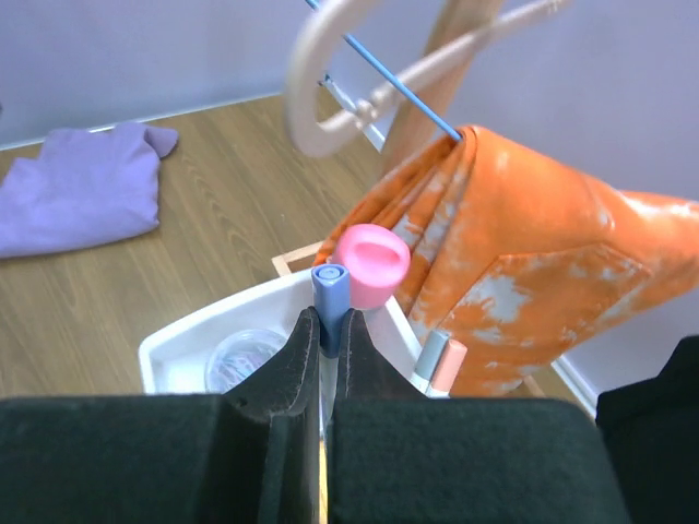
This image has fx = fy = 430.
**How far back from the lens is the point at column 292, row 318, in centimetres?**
It's roughly 32.1cm from the lens.

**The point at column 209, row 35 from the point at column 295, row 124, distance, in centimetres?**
~62.4cm

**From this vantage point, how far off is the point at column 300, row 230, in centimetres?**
That's 64.1cm.

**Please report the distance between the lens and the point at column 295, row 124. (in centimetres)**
That's 18.1cm.

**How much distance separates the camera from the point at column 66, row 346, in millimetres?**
About 477mm.

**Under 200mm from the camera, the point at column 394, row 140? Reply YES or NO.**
NO

